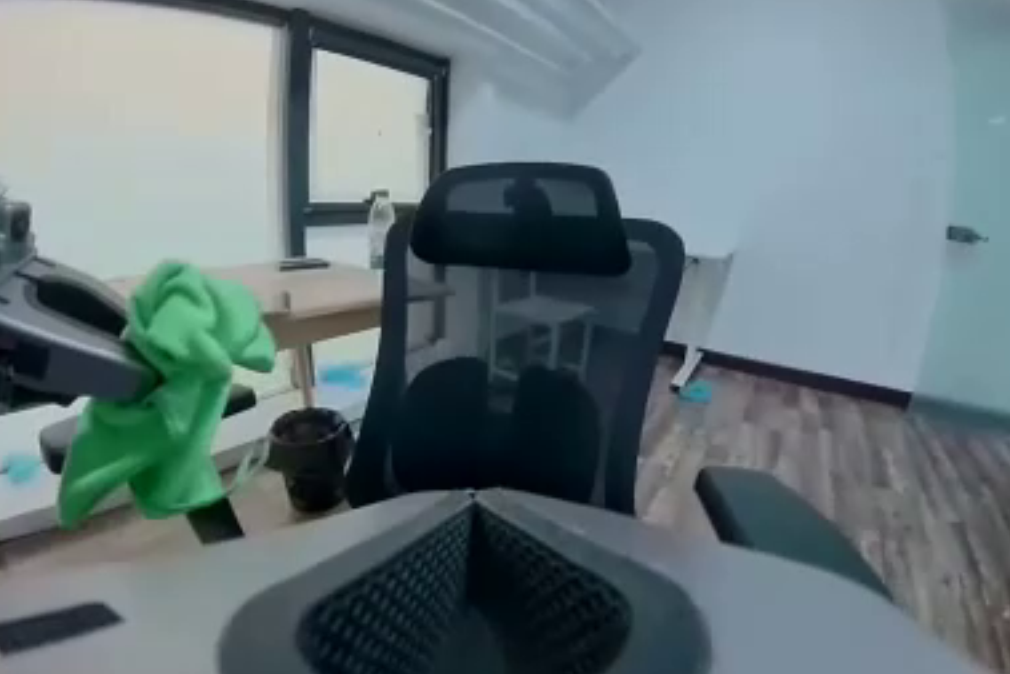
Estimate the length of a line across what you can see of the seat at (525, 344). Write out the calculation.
Actual size: about 43.8 cm
Endpoints: (382, 321), (653, 365)
Size in the image = sqrt((653 - 382)^2 + (365 - 321)^2) = 275 px
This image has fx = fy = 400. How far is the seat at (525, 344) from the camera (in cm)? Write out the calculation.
Depth = focal length * actual size / size in the image = 400 * 43.8 / 275 = 63.7 cm
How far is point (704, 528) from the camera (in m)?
1.041
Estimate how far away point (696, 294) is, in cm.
226.8
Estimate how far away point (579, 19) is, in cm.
203.8
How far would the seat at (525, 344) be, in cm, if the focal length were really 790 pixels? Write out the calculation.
Depth = focal length * actual size / size in the image = 790 * 43.8 / 275 = 125.8 cm
